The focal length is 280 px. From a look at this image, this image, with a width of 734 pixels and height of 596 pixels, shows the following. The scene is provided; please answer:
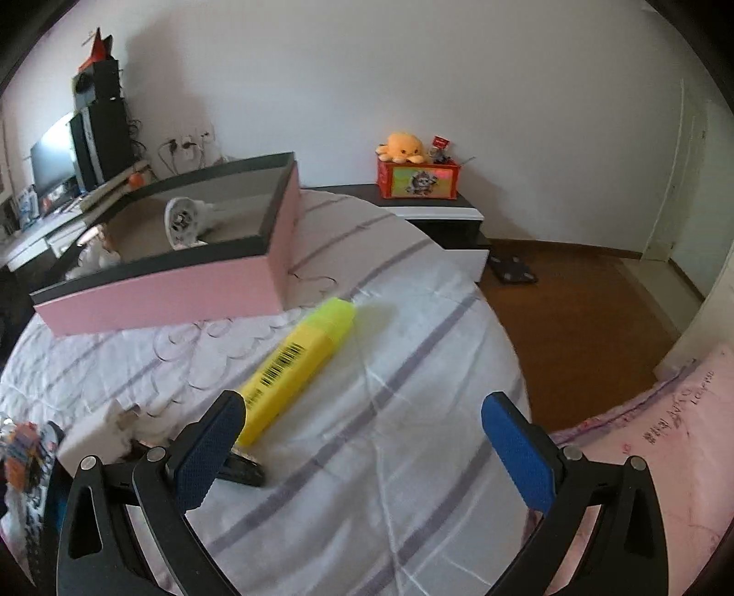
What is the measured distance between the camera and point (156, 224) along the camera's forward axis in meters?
0.30

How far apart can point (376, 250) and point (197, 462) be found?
0.680 feet

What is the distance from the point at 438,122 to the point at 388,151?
339 mm

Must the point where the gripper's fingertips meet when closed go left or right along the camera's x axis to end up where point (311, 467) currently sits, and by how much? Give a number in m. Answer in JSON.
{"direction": "left", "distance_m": 0.023}

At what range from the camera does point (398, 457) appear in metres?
0.12

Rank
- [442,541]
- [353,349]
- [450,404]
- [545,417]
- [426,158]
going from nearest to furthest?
[442,541] → [450,404] → [353,349] → [545,417] → [426,158]

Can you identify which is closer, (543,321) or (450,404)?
(450,404)

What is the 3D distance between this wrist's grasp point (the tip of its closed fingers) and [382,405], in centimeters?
1.5

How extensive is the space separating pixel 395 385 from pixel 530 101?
160.9 cm

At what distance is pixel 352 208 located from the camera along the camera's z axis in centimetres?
29.9

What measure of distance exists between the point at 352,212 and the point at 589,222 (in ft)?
6.92

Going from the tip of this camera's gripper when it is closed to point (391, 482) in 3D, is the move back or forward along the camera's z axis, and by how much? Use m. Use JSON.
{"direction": "back", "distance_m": 0.021}

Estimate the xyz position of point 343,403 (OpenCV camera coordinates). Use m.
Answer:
(-0.009, 0.045, 0.138)

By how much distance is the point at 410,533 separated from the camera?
90 millimetres

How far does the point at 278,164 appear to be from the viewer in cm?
31.6

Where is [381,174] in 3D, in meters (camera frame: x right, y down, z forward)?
(0.087, -0.593, 1.096)

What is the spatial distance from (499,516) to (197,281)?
0.692 feet

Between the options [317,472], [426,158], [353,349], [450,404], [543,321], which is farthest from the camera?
[543,321]

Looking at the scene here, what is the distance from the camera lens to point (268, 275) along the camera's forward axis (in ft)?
0.54

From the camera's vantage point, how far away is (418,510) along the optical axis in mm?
98

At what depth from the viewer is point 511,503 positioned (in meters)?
0.10

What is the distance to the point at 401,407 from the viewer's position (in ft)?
0.44

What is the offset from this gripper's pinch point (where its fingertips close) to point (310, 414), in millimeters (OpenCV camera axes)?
(-26, 13, 3)

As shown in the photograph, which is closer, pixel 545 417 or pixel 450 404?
pixel 450 404

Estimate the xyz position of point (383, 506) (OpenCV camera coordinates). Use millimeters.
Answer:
(10, 82, 100)

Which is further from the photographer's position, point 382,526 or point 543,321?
point 543,321

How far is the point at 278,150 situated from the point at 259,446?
4.136 feet
